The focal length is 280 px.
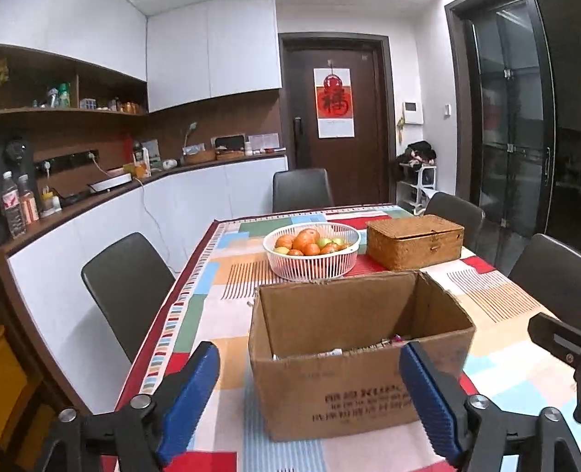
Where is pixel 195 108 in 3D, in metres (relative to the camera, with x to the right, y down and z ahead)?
(-0.789, -1.074, 2.095)

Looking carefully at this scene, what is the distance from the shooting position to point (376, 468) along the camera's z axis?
228mm

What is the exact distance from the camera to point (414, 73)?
2.110m

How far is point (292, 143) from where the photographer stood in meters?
2.351

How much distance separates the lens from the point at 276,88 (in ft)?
6.119

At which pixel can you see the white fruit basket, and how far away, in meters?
[312, 260], 0.633 meters

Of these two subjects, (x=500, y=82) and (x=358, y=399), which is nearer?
(x=358, y=399)

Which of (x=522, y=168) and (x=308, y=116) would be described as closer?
(x=522, y=168)

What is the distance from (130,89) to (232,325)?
2127 mm

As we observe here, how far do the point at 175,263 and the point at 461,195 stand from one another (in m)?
2.165

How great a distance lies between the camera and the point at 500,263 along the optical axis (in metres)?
1.547

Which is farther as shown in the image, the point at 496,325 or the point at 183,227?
the point at 183,227

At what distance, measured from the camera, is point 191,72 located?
174.4 cm

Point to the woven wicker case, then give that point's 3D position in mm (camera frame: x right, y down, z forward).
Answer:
(415,243), at (306, 12, 648)

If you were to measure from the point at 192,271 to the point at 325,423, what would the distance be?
62.8 cm

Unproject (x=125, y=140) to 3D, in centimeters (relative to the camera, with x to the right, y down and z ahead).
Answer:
(-137.5, -83.6, 198.1)

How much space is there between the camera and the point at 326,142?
2464mm

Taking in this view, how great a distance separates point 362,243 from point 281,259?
0.328 meters

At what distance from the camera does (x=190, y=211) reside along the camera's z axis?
2087 mm
